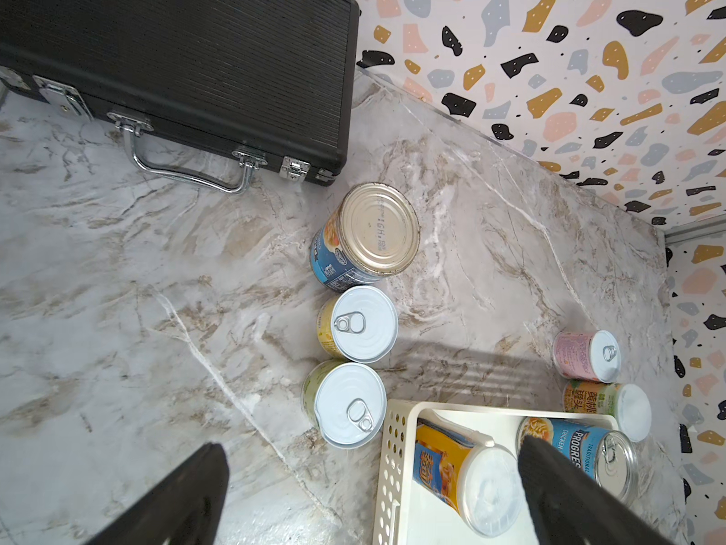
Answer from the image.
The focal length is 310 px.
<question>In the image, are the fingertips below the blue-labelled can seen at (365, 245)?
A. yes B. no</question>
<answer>A</answer>
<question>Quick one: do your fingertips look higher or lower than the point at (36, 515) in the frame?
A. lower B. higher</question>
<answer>B</answer>
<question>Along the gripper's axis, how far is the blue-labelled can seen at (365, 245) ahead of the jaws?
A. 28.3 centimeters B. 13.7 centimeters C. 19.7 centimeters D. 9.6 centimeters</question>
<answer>C</answer>
